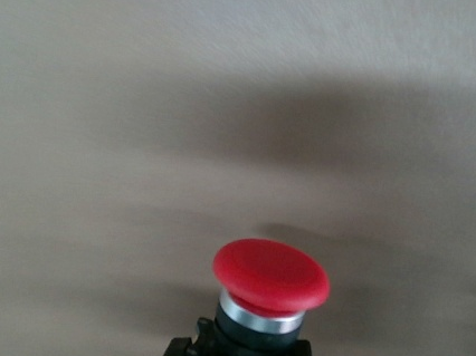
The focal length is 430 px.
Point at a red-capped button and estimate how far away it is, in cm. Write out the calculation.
Location: (269, 277)
Opposite edges: (217, 277), (326, 277)
Span in pixels = 326 - 217 = 109 px
Real span: about 3.6 cm
Distance = focal length * real span / span in pixels = 430 * 3.6 / 109 = 14.2 cm
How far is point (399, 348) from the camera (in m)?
0.19
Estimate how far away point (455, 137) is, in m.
0.16
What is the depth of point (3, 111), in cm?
18.4
